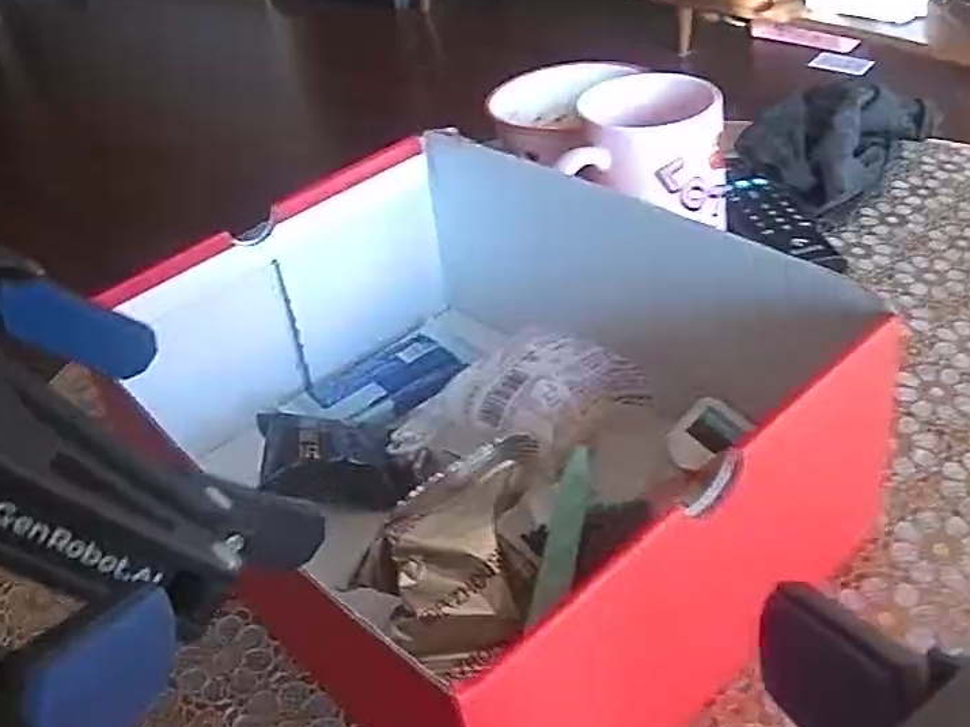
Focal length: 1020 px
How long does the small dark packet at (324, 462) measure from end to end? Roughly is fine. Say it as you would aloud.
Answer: Sixty-seven millimetres
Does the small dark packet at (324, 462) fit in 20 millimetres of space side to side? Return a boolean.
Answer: False
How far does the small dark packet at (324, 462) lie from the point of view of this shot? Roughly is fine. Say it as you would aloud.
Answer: Four hundred forty-one millimetres
